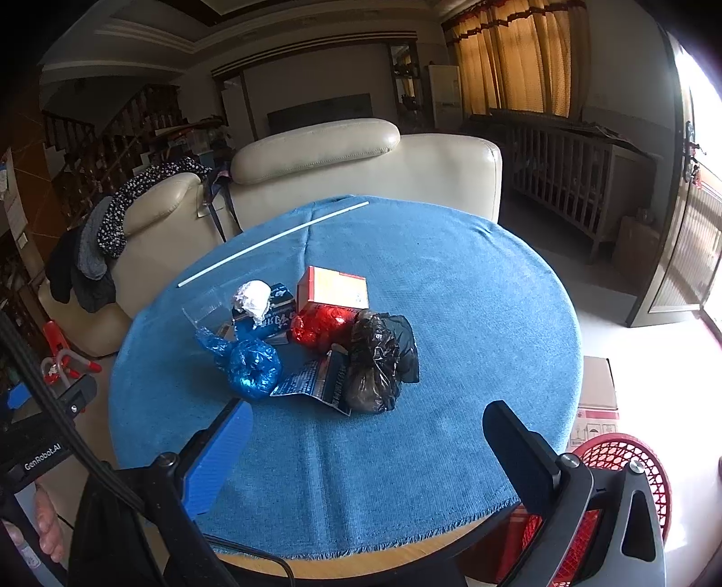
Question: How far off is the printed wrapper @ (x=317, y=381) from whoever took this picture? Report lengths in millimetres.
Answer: 287 mm from the camera.

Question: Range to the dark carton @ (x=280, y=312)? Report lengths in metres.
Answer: About 0.359 m.

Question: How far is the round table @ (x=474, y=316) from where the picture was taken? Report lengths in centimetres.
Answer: Approximately 36.3 cm.

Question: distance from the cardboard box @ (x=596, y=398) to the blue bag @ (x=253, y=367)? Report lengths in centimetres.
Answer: About 59.9 cm, straight-line.

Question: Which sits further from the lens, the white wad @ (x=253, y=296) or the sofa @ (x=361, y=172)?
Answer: The sofa, I'd say.

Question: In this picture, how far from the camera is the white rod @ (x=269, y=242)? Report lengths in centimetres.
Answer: Somewhere near 65.0 cm.

